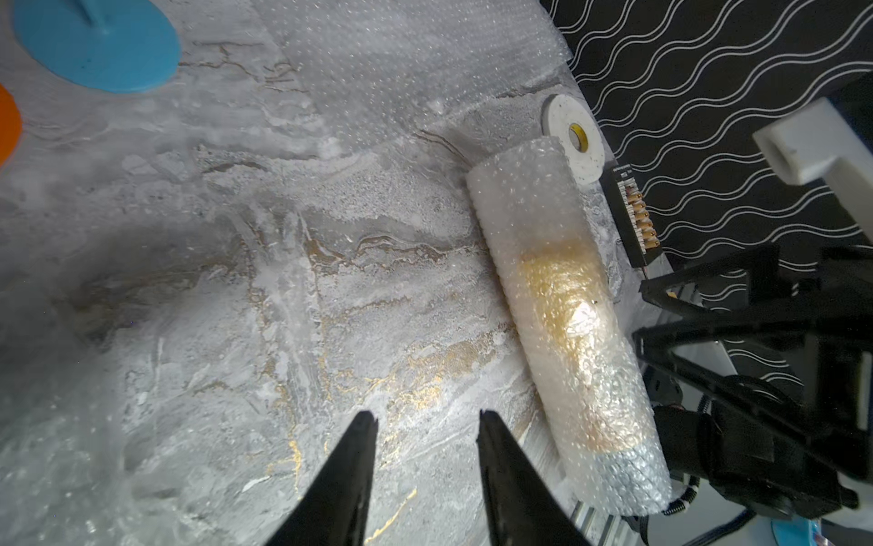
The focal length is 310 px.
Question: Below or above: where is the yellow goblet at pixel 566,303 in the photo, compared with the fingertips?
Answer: In the photo, the yellow goblet at pixel 566,303 is above the fingertips.

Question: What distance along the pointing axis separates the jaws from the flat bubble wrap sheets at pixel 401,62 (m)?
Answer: 0.297 metres from the fingertips.

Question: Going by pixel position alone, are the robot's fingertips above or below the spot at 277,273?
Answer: The robot's fingertips appear below the spot at 277,273 in the frame.

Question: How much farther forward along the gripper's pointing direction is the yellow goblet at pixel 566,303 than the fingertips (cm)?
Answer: Estimated 14.9 centimetres.

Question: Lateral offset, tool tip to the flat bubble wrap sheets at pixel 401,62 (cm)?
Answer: Should be 2.9 centimetres left.

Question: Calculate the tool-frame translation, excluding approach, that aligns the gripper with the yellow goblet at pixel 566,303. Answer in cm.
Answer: Move 11.3 centimetres right and 5.6 centimetres down.

